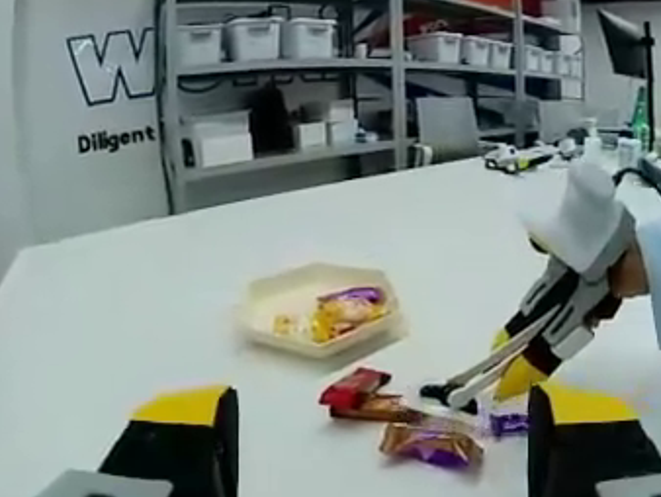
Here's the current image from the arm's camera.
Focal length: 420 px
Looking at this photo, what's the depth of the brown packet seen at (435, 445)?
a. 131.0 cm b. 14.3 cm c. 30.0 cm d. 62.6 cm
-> c. 30.0 cm
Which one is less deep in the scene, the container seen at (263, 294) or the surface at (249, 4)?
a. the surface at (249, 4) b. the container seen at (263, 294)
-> b. the container seen at (263, 294)
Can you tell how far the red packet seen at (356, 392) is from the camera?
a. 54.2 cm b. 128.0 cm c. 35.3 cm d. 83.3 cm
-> c. 35.3 cm
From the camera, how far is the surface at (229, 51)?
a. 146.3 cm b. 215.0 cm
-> b. 215.0 cm
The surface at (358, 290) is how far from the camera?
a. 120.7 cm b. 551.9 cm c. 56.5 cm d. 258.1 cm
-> c. 56.5 cm
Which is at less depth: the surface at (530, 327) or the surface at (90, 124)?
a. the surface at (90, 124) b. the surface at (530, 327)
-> b. the surface at (530, 327)
